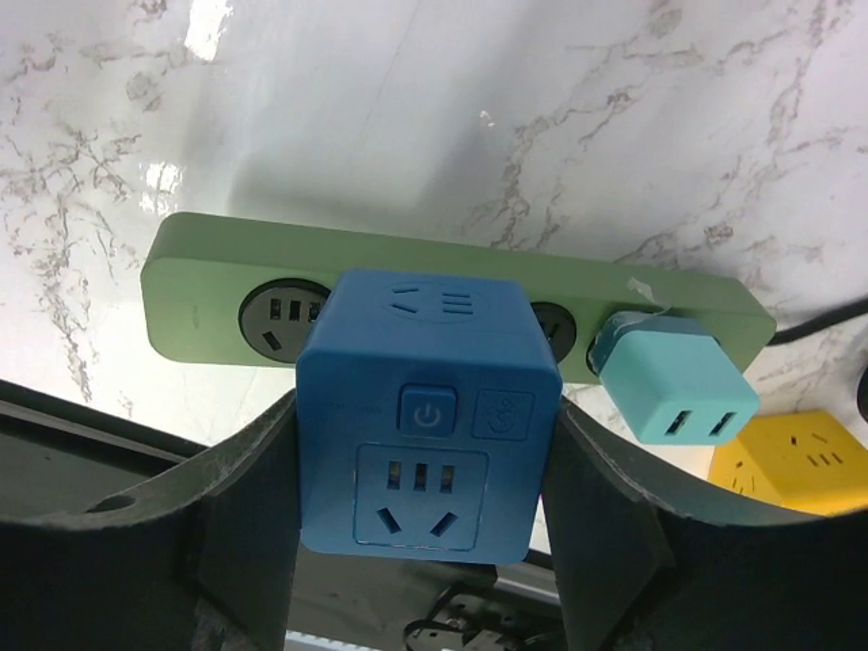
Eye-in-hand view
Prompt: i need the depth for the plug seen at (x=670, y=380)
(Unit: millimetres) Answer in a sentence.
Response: The depth of the plug seen at (x=670, y=380) is 177 millimetres.

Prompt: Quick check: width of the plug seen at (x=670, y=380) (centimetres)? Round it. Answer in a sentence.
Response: In reality, the plug seen at (x=670, y=380) is 6 centimetres wide.

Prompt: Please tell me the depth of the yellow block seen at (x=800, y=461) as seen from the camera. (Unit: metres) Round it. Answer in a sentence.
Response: Seen from the camera, the yellow block seen at (x=800, y=461) lies at a depth of 0.27 metres.

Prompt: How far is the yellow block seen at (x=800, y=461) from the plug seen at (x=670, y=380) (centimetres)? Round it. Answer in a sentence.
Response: The distance from the yellow block seen at (x=800, y=461) to the plug seen at (x=670, y=380) is 15 centimetres.

